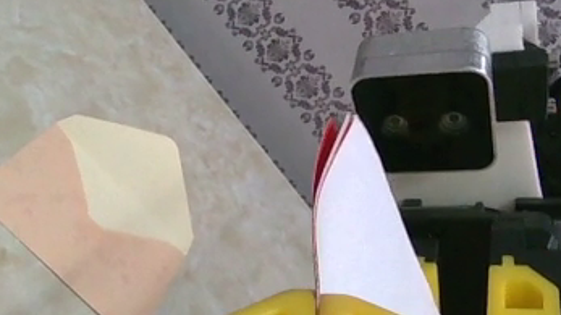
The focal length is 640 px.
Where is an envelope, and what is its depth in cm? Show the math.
Position in the image: (89, 226)
Opposite edges: (38, 136), (179, 269)
Apparent size = √((179 - 38)² + (269 - 136)²) = 194 px
Actual size ≈ 16.2 cm
Distance from the camera = focal length · actual size / apparent size = 640 · 16.2 / 194 = 53.4 cm
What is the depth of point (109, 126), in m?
0.59
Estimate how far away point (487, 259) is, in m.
0.21
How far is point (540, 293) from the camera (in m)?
0.18
